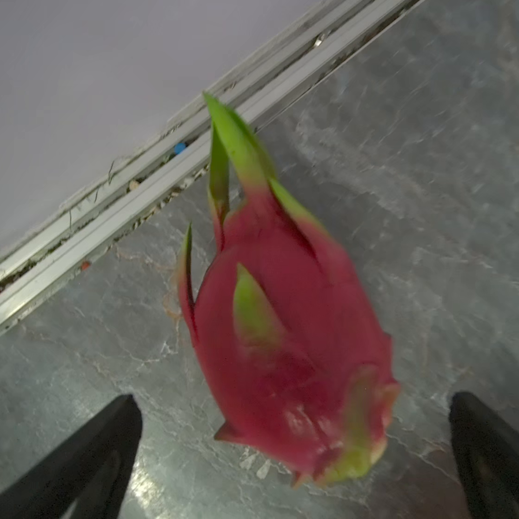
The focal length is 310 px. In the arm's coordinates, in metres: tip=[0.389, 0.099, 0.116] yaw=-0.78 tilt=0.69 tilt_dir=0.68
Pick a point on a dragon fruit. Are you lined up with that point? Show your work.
Dragon fruit: pixel (284, 329)
Where the gripper would land if lowered vertically: (277, 400)
Error right in the image ≈ 0.003 m
Error up in the image ≈ 0.023 m
Image right, in the arm's axes = (cos(yaw), sin(yaw)) = (cos(-0.78), sin(-0.78)) = (0.711, -0.703)
Image up, in the arm's axes = (-sin(yaw), cos(yaw)) = (0.703, 0.711)
Move = error right × image right + error up × image up = 0.003 × (0.711, -0.703) + 0.023 × (0.703, 0.711) = (0.018, 0.014) m
Goal = tip + move = (0.389, 0.099) + (0.018, 0.014) = (0.407, 0.113) m
Distance to move = √(0.018² + 0.014²) = 0.023 m
Lined up (within 0.02 m)? 0.023 ≥ 0.02, so no
